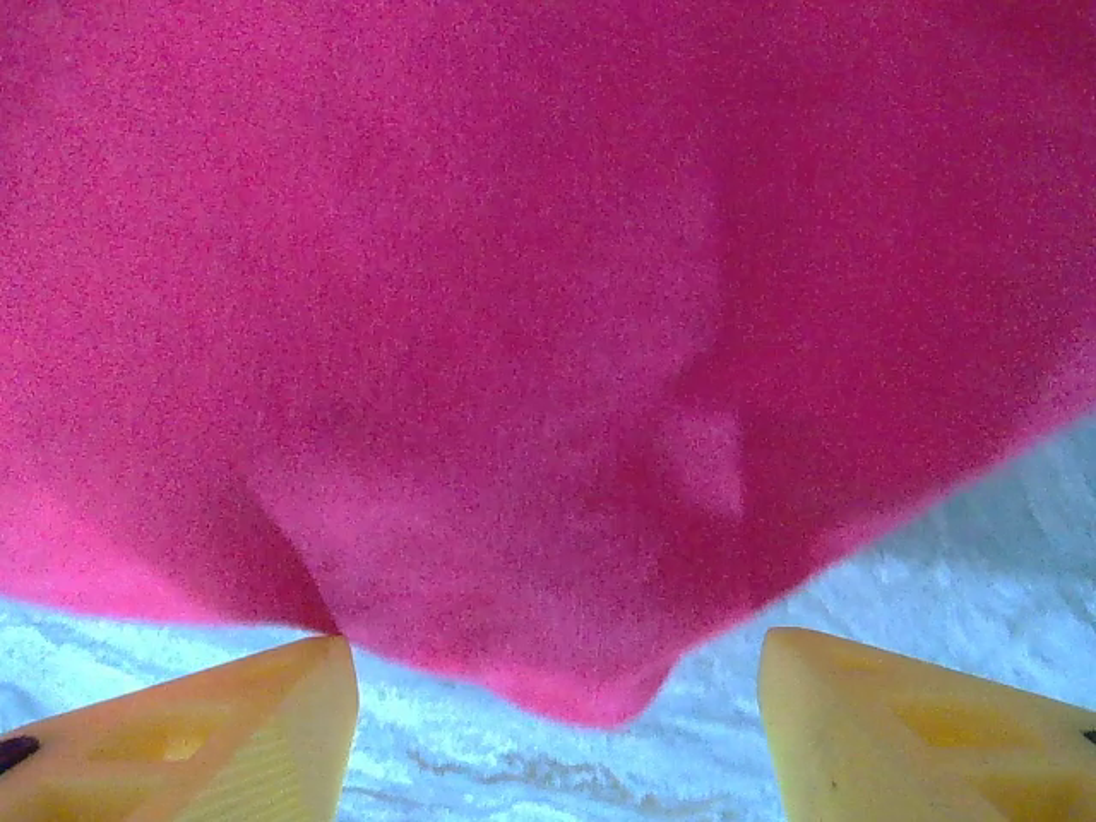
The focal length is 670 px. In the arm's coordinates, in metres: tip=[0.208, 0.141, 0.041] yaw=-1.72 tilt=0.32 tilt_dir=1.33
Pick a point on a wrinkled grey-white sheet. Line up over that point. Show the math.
Wrinkled grey-white sheet: pixel (983, 589)
Spot straight below the gripper: (603, 556)
Offset right in the picture: about 0.059 m
Offset up in the picture: about 0.002 m
Picture right, in the arm's axes = (cos(yaw), sin(yaw)) = (cos(-1.72), sin(-1.72)) = (-0.149, -0.989)
Picture up, in the arm's axes = (-sin(yaw), cos(yaw)) = (0.989, -0.149)
Move = offset right * picture right + offset up * picture up = 0.059 * (-0.149, -0.989) + 0.002 * (0.989, -0.149) = (-0.007, -0.059) m
New position = tip + move = (0.208, 0.141) + (-0.007, -0.059) = (0.201, 0.082) m
Length of the move = sqrt((-0.007)^2 + (-0.059)^2) = 0.059 m
Lined up before moving (within 0.02 m)? 0.059 >= 0.02, so no
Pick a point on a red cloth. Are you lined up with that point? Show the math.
Red cloth: pixel (492, 341)
Spot straight below the gripper: (603, 556)
Offset right in the picture: about -0.019 m
Offset up in the picture: about 0.038 m
Picture right, in the arm's axes = (cos(yaw), sin(yaw)) = (cos(-1.72), sin(-1.72)) = (-0.149, -0.989)
Picture up, in the arm's axes = (-sin(yaw), cos(yaw)) = (0.989, -0.149)
Move = offset right * picture right + offset up * picture up = -0.019 * (-0.149, -0.989) + 0.038 * (0.989, -0.149) = (0.040, 0.013) m
New position = tip + move = (0.208, 0.141) + (0.040, 0.013) = (0.248, 0.154) m
Length of the move = sqrt(0.040^2 + 0.013^2) = 0.042 m
Lined up (within 0.02 m)? 0.042 >= 0.02, so no
